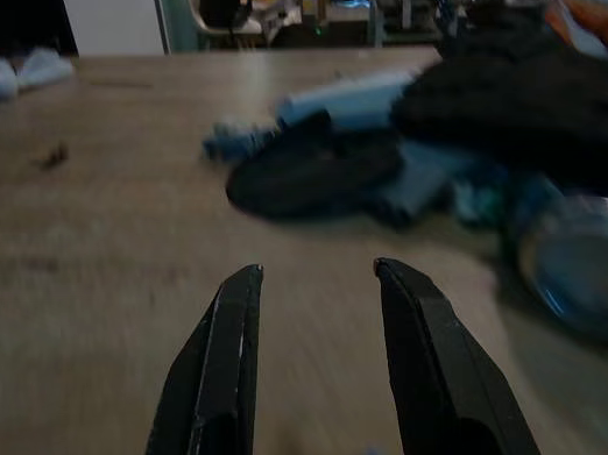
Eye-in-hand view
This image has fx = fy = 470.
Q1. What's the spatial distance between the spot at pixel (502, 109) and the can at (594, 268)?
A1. approximately 11.5 cm

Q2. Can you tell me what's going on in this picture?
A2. Two dark gripper fingers reach out over a brown tabletop, with a blurry pile of dark and blue items beyond them in a dim room.

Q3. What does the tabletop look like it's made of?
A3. It looks like wood or a wood-effect surface.

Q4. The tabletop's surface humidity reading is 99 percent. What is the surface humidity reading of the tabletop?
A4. The tabletop's surface humidity reading is 99 percent.

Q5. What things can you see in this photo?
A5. Gripper fingers, a table, dark and blue items, a clear rounded object

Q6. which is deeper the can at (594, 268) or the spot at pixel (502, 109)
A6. the spot at pixel (502, 109)

